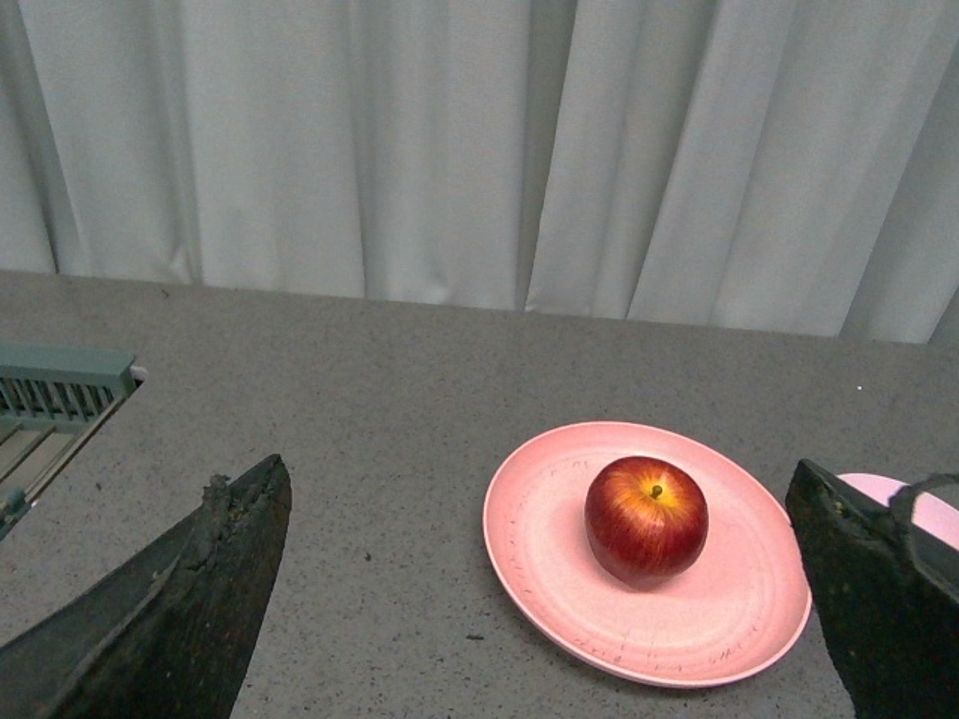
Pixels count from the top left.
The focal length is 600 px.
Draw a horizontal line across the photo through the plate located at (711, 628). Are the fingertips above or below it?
In the photo, the fingertips are above the plate located at (711, 628).

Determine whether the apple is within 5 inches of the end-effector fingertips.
no

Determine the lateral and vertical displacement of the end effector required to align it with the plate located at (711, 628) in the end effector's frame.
The planar move that aligns the end effector with the plate located at (711, 628) is 5.5 inches to the right and 10.6 inches down.

